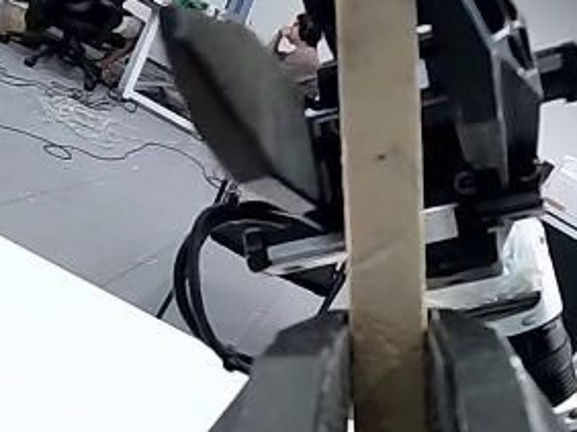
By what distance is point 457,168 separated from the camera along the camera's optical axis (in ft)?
0.553

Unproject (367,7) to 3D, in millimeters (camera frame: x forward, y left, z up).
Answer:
(88, -11, 29)

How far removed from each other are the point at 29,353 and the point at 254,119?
1.544 feet

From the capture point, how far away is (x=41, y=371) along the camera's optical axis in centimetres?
51.6

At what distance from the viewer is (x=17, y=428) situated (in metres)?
0.452

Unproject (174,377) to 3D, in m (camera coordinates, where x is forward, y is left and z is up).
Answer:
(0.588, 0.105, -0.152)

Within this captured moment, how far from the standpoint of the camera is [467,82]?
13.1 cm

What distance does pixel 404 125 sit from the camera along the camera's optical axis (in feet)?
0.287

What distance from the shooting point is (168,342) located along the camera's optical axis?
635mm

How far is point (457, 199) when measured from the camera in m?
0.169

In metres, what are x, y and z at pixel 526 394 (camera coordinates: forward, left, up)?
(0.066, -0.027, -0.020)

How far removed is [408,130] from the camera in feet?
0.287

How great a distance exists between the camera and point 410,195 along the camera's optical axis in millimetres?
87

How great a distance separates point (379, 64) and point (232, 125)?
4.1 centimetres
